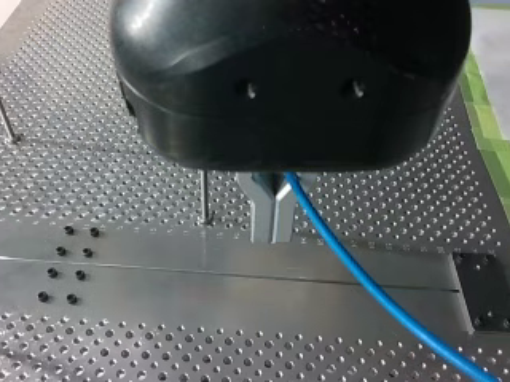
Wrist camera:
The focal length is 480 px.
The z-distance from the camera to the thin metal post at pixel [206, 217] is 59 centimetres.
